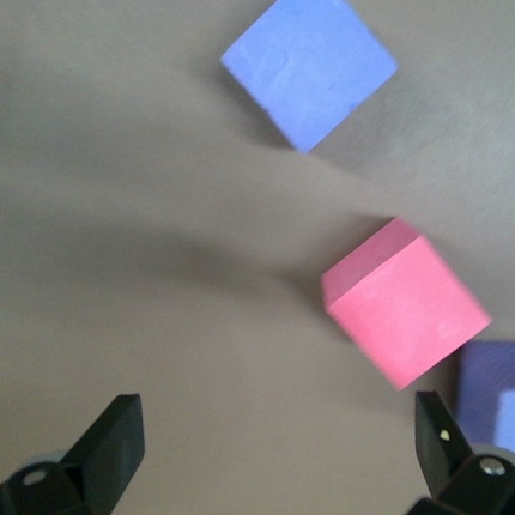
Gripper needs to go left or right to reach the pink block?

right

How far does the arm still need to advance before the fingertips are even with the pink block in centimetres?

approx. 7 centimetres

